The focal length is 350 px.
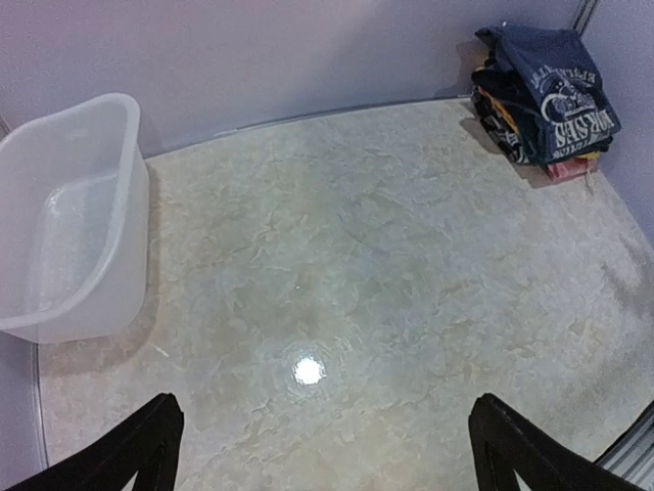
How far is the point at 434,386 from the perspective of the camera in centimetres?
38.1

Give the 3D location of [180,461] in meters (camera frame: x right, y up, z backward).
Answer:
(-0.166, -0.254, -0.320)

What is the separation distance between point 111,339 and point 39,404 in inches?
6.20

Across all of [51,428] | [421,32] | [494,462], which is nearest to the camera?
[494,462]

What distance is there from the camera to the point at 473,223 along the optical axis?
0.506 meters

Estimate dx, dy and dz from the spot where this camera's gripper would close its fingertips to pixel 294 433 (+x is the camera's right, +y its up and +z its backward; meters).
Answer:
(-0.034, -0.164, -0.257)

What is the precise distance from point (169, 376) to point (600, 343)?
616mm

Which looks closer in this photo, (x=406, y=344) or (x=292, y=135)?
(x=406, y=344)

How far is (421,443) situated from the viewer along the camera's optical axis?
34.6 cm

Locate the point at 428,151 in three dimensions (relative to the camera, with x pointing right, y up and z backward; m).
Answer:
(0.182, 0.155, -0.578)

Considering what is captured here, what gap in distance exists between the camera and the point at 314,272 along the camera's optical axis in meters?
0.454

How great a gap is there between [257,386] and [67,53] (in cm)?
52.6

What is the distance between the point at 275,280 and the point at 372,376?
17.2 centimetres

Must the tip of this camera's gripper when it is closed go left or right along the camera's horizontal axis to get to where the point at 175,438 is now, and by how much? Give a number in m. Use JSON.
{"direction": "left", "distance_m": 0.046}

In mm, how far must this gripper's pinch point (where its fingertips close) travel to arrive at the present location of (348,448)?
310

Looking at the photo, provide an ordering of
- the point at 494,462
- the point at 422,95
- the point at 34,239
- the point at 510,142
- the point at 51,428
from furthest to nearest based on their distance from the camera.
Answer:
the point at 422,95
the point at 510,142
the point at 34,239
the point at 51,428
the point at 494,462

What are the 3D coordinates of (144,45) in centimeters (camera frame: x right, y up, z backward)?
(-26.1, 28.2, -40.4)

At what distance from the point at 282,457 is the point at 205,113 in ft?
1.744

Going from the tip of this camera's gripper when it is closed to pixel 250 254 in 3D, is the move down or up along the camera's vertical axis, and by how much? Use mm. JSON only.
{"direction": "up", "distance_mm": 34}

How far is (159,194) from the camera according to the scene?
509mm

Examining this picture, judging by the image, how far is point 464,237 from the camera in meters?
0.491

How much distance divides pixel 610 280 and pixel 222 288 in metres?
0.631

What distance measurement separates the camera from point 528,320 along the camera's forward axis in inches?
16.77

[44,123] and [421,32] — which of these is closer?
[44,123]

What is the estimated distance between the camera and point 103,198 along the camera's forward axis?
1.636ft

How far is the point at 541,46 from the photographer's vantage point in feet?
1.624

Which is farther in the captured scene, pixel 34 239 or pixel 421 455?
pixel 34 239
